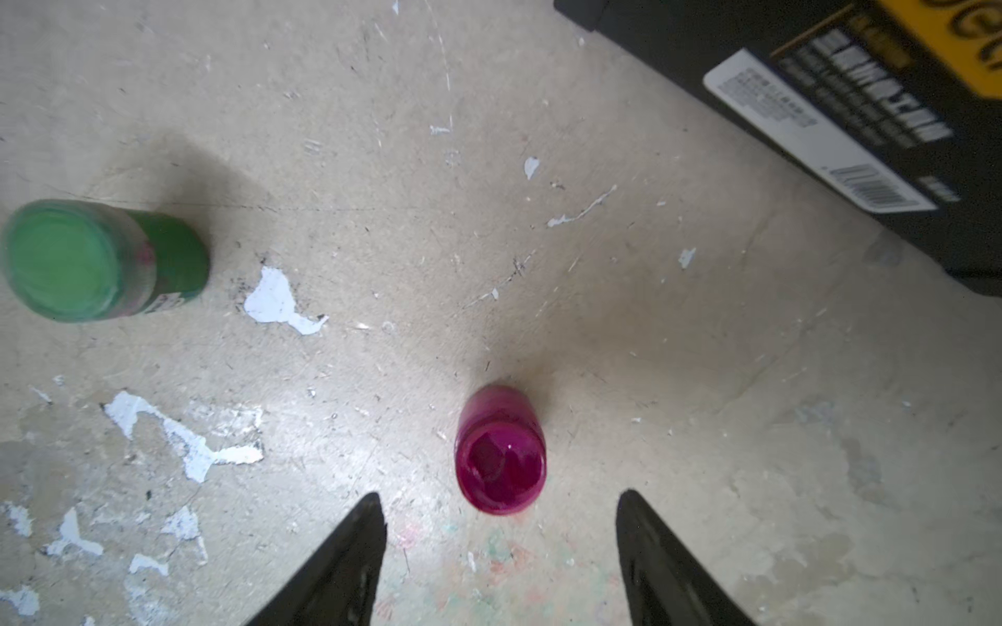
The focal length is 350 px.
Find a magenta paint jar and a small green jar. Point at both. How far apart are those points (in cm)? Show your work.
Magenta paint jar: pixel (499, 437), depth ≈ 11.9 cm
Small green jar: pixel (95, 262), depth ≈ 9.9 cm
Offset across the image ≈ 12.6 cm
Depth offset = 11.9 - 9.9 = 2.0 cm
Distance = √(offset across the image² + depth offset²) = √(12.6² + 2.0²) = 12.8 cm
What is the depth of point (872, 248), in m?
0.145
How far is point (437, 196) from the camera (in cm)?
13.6
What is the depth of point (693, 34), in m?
0.104
